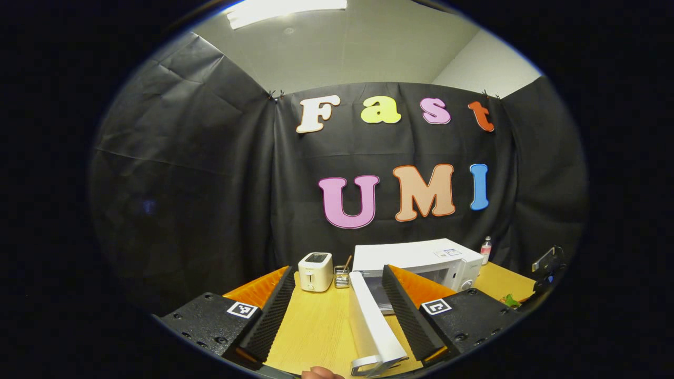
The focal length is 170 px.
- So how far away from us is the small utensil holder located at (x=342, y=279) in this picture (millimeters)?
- About 660 millimeters.
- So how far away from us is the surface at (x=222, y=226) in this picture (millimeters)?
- About 553 millimeters.
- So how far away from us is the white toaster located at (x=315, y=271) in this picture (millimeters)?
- About 598 millimeters.
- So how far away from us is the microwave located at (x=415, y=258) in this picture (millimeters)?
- About 440 millimeters.
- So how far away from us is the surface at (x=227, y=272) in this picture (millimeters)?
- About 509 millimeters.
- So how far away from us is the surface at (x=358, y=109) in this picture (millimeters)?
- About 869 millimeters.
